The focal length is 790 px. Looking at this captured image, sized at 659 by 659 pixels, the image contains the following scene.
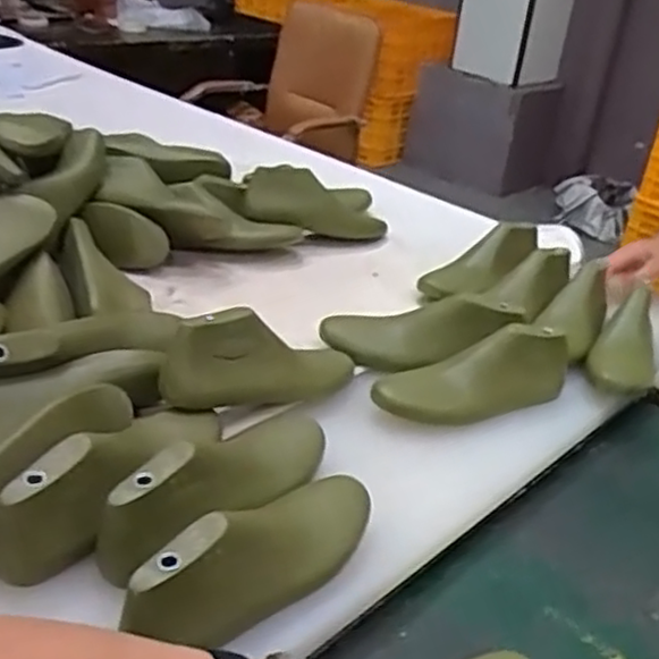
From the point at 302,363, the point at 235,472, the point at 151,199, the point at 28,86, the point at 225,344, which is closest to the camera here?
the point at 235,472

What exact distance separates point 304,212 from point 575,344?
46.8cm

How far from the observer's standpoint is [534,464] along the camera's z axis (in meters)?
0.830

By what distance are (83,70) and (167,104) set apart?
0.232 metres

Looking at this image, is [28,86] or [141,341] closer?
[141,341]

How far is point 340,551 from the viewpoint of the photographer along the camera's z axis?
2.126 ft

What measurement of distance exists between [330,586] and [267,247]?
636mm

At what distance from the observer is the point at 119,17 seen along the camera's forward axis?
251.4cm

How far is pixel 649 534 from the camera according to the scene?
2.628ft

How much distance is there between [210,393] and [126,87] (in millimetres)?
1385

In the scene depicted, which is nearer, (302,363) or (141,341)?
(141,341)

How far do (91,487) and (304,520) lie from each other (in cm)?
17.0

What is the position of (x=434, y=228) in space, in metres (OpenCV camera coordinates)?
(0.208, -0.196, 1.565)

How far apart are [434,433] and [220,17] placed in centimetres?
225.0

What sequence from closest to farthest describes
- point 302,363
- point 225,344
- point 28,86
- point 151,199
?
1. point 225,344
2. point 302,363
3. point 151,199
4. point 28,86

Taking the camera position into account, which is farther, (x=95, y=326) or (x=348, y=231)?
(x=348, y=231)

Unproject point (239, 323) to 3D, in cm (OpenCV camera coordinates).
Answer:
(-8.7, -0.4, 77.6)

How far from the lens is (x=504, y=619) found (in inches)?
26.46

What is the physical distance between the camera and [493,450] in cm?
82.4

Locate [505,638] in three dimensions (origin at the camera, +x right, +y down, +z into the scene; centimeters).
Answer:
(15.1, 26.5, 65.4)

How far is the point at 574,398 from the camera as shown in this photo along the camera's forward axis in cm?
92.4

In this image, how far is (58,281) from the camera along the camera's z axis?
961 mm

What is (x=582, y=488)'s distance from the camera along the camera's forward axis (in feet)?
2.809
